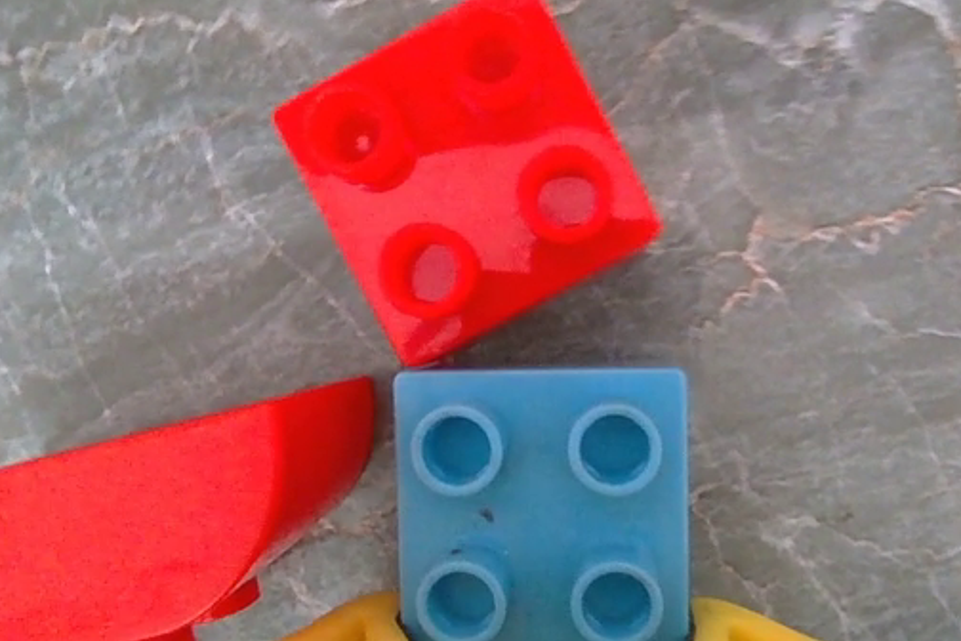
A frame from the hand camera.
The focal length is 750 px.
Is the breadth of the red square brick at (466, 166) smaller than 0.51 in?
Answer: no
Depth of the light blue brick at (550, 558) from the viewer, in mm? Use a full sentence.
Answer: In camera coordinates, the light blue brick at (550, 558) has a depth of 79 mm.
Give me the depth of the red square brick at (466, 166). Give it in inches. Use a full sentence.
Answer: The red square brick at (466, 166) has a depth from the camera of 3.1 in.
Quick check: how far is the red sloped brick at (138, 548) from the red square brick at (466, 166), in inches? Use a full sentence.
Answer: As the crow flies, the red sloped brick at (138, 548) to the red square brick at (466, 166) is 1.9 in.
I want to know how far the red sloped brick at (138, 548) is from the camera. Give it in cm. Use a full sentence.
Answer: The red sloped brick at (138, 548) has a depth from the camera of 7.1 cm.
